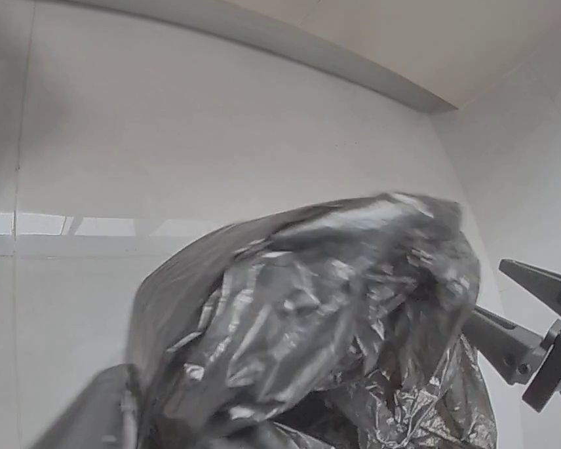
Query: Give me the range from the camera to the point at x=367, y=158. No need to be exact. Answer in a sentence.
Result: The distance from the camera to the point at x=367, y=158 is 80 centimetres.
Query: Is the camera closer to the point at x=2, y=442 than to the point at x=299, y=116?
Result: yes
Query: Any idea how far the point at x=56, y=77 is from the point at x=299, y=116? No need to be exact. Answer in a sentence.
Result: The estimated distance from the point at x=299, y=116 to the point at x=56, y=77 is 47 centimetres.
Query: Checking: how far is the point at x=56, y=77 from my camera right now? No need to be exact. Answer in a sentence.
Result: From where the picture was taken, the point at x=56, y=77 is about 37 centimetres away.
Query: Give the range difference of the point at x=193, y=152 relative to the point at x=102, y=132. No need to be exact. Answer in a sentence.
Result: With the point at x=102, y=132 set to zero depth, the point at x=193, y=152 sits at 9 centimetres.
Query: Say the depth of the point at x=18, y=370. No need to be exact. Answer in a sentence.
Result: From the viewpoint of this photo, the point at x=18, y=370 is 24 centimetres away.
